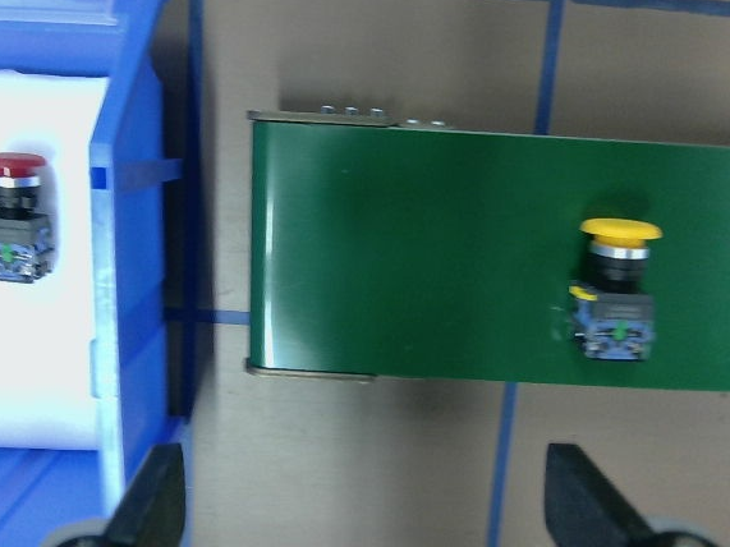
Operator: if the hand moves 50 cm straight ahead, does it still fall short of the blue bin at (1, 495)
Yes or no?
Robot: No
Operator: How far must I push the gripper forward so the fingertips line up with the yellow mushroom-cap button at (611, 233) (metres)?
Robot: 0.19 m
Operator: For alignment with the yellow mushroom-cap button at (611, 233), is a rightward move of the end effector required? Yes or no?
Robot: Yes
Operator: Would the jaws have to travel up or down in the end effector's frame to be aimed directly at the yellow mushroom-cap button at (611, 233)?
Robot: Up
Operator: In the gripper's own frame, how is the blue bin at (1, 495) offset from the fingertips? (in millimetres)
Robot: 216 mm left, 124 mm down and 195 mm forward
